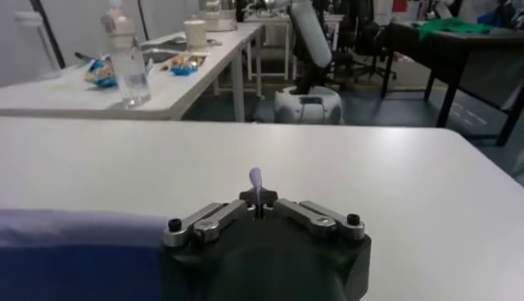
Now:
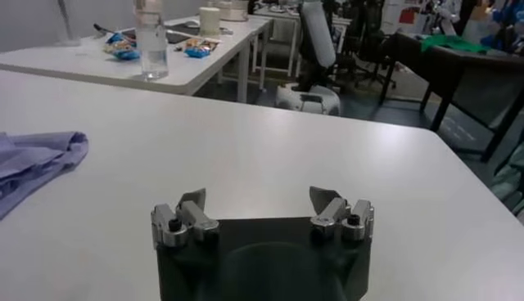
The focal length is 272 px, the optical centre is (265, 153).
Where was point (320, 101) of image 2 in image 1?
[320, 102]
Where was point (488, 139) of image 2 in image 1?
[502, 121]
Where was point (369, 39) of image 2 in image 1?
[364, 32]
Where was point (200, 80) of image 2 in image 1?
[187, 100]
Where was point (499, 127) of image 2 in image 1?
[512, 107]
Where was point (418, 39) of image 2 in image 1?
[415, 26]
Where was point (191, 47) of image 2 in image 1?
[178, 65]
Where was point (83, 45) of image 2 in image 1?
[64, 76]
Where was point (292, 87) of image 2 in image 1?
[290, 91]
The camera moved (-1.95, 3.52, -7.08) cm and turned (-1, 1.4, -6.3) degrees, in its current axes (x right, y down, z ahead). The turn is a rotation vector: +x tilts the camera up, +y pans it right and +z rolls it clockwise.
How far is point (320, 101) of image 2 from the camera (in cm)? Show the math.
Same point in image 1: (320, 102)
Lens distortion: small
Without the rotation = (320, 102) rotated by (1, -1.4, 6.3) degrees = (319, 103)
Shift in y = 103 - 101 = 2 px, too small to triangulate
Estimated depth: about 225.2 cm
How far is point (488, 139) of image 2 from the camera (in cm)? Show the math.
Same point in image 1: (502, 121)
Lens distortion: small
Without the rotation = (502, 121) rotated by (1, -1.4, 6.3) degrees = (493, 142)
Shift in x = 493 - 488 = 5 px, too small to triangulate
Estimated depth: about 248.8 cm
